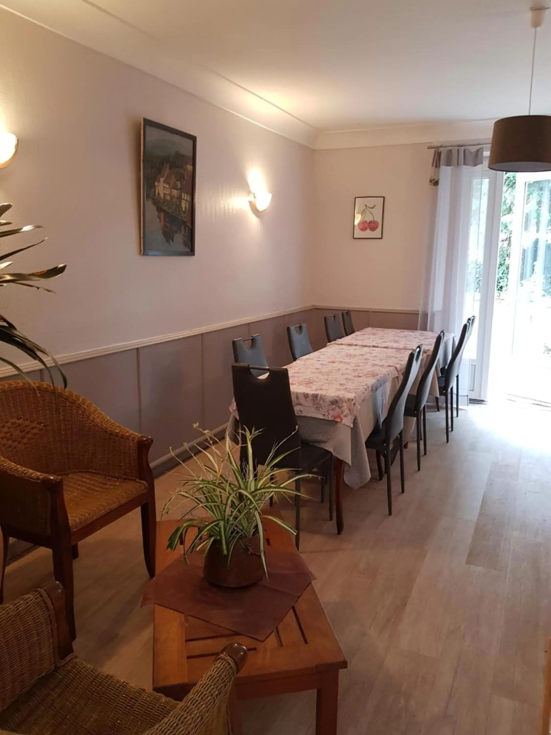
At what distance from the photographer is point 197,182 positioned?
156 inches

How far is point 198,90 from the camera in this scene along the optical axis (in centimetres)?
384

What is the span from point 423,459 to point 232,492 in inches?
109

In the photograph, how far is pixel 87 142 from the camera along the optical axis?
3.00 m

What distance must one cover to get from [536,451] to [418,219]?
247 cm

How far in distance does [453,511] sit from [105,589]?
6.34ft

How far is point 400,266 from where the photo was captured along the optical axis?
5.70 metres

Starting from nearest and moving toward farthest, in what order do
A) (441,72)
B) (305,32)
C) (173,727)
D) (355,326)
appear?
(173,727), (305,32), (441,72), (355,326)

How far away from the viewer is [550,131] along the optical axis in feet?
9.89

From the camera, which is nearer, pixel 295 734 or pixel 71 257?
pixel 295 734

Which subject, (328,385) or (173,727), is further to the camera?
(328,385)

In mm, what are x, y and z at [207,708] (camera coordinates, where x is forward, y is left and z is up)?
(1001, 119, -593)

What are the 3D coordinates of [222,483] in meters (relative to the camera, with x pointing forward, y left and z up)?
(1.72, 0.16, -0.35)

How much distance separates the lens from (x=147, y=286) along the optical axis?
358 cm

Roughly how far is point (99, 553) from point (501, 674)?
6.03 feet

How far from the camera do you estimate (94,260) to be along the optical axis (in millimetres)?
3121

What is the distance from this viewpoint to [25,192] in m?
2.67

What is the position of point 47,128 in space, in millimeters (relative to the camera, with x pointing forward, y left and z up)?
(2756, 1093, 1143)

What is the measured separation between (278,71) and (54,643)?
3620mm

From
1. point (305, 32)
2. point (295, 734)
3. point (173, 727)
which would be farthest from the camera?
point (305, 32)

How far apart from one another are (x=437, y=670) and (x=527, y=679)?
11.9 inches

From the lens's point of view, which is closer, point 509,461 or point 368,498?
point 368,498

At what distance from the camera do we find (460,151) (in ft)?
17.0
